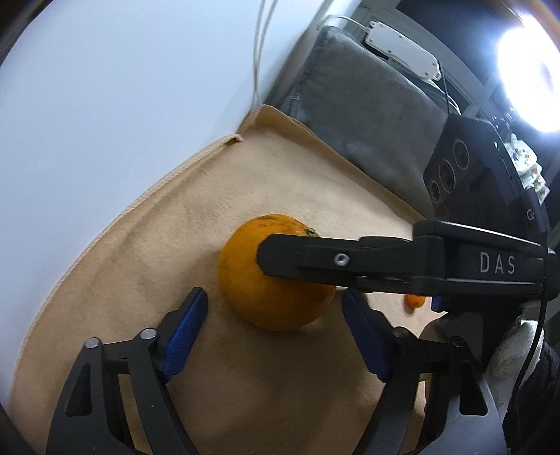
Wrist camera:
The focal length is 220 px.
The camera sees the spot at (379, 256) at a depth of 6.8 centimetres.
Of the spot at (124, 140) and the spot at (219, 217), the camera is farther from the spot at (219, 217).
In this photo, of the spot at (318, 251) and the spot at (191, 270), the one closer to the camera is the spot at (318, 251).
The segment joining the spot at (191, 270) and the spot at (379, 256) has a length of 10.9 centimetres.
The distance from the spot at (320, 261) to the spot at (124, 140) is 11.3 centimetres.
Going straight from the spot at (219, 217) to the spot at (302, 188) covers 11.0 centimetres.
The range from the camera to the spot at (320, 261) is 8.3 centimetres.
